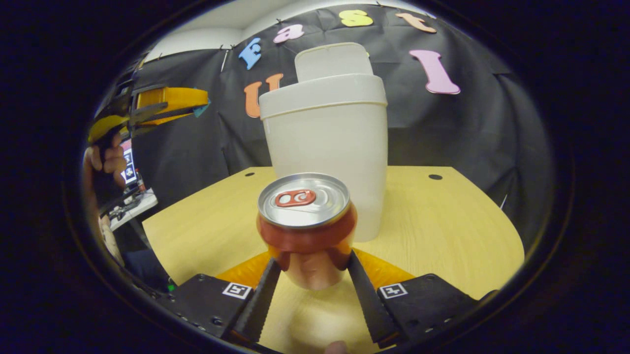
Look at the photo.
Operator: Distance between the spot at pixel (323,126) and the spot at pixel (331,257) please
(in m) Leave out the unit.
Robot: 0.165
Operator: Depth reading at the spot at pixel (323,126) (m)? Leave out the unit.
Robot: 0.184
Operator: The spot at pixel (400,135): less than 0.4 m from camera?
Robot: No
